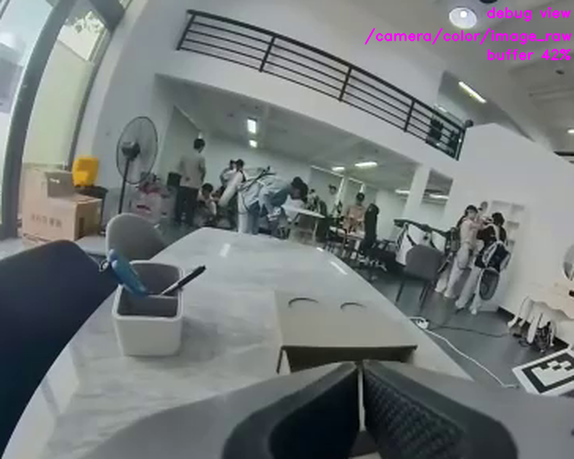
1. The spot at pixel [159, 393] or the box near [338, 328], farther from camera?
Looking at the spot at pixel [159, 393] and the box near [338, 328], the one further back is the box near [338, 328].
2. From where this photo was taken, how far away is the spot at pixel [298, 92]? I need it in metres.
The distance between the lens and the spot at pixel [298, 92] is 3.78m.
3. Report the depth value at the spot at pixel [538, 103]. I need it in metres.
Measured from the camera, the spot at pixel [538, 103] is 3.87m away.
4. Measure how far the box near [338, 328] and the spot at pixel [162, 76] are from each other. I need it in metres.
The straight-line distance between the box near [338, 328] and the spot at pixel [162, 76] is 4.81m.
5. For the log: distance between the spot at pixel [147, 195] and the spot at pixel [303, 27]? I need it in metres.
A string stretched from the spot at pixel [147, 195] to the spot at pixel [303, 27] would measure 3.82m.
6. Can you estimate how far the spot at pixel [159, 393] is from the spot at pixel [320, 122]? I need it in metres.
A straight line from the spot at pixel [320, 122] to the spot at pixel [159, 393] would be 4.26m long.
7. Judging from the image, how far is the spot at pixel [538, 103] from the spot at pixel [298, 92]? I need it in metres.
The straight-line distance between the spot at pixel [538, 103] and the spot at pixel [298, 92] is 6.79m.
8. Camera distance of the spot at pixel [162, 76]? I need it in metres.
From where the picture was taken, the spot at pixel [162, 76] is about 3.66m away.
